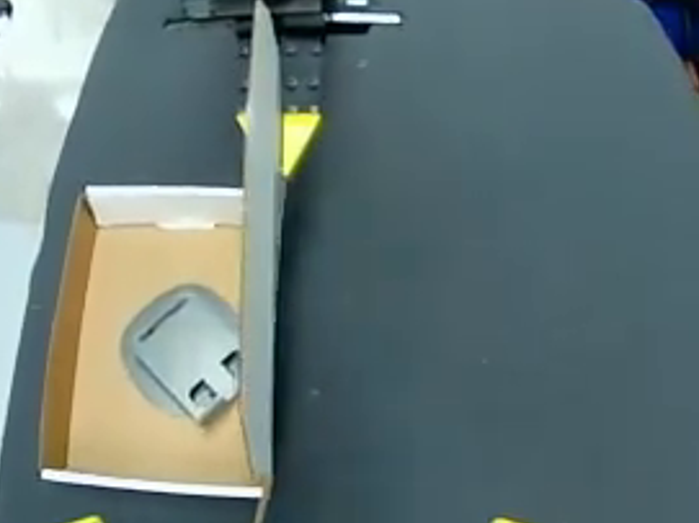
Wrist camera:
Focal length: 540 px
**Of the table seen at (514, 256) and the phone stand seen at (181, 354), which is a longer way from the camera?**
the table

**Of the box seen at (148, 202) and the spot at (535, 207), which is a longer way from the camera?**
the spot at (535, 207)

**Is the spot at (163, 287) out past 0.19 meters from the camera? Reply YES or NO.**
YES

